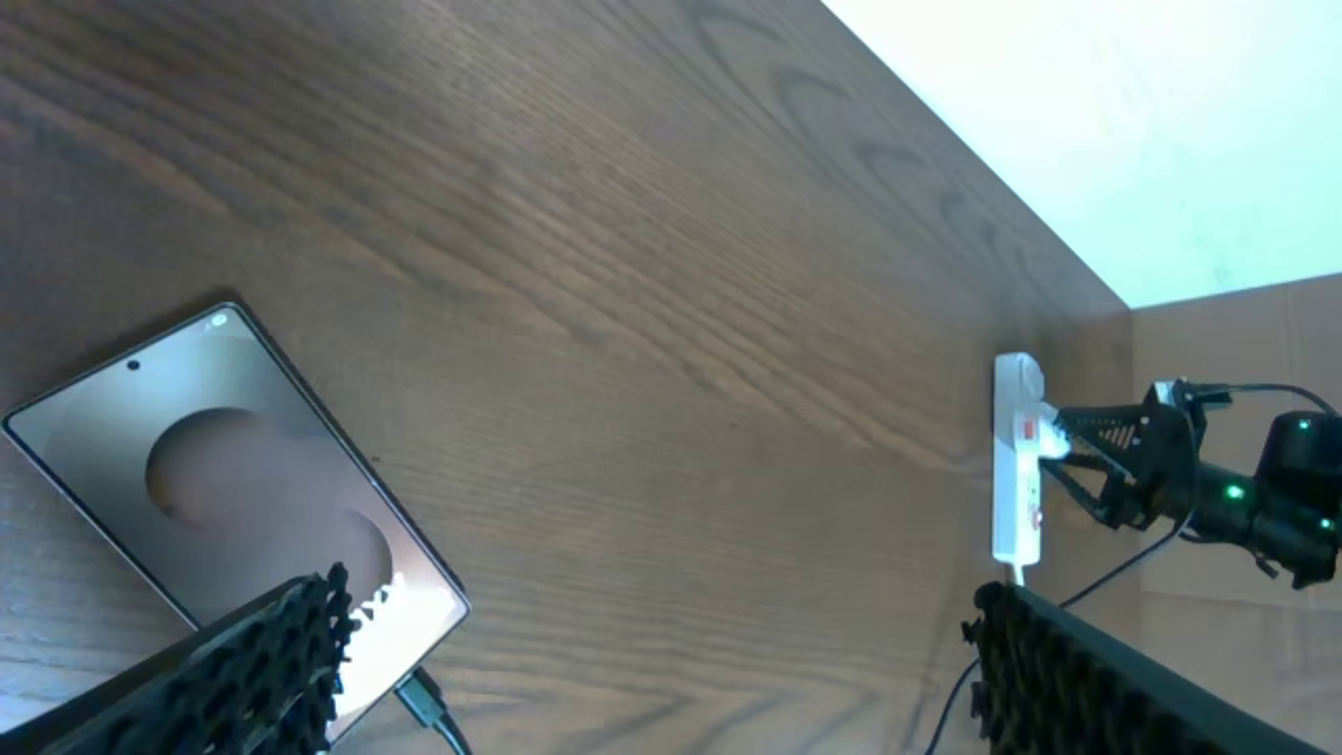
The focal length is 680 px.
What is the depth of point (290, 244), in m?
0.278
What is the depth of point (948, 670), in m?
0.582
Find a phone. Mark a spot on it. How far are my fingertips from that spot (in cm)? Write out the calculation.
Where the fingertips would meet: at (670, 620), depth ≈ 9.5 cm
Phone: at (189, 441), depth ≈ 24.3 cm
Forward = object depth - fingertip depth = 24.3 - 9.5 = 14.8 cm
Right of the fingertips ≈ -17.5 cm
Down from the fingertips ≈ -1.1 cm
Total distance = sqrt(forward^2 + right^2 + down^2) = sqrt(14.8^2 + (-17.5)^2 + (-1.1)^2) = 22.9 cm
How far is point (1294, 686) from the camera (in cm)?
79.1
